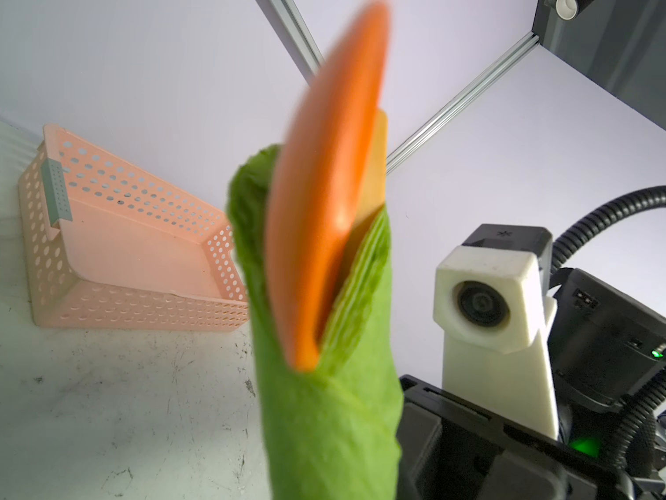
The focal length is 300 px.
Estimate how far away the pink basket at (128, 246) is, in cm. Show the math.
Real size ~ 21.6 cm
Opposite edges: (131, 328), (135, 166)
Apparent size = sqrt((135 - 131)**2 + (328 - 166)**2) = 162 px
Distance from the camera = focal length * real size / apparent size = 300 * 21.6 / 162 = 40.0 cm
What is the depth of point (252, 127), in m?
0.599
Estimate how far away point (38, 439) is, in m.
0.236
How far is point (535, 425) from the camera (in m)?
0.127
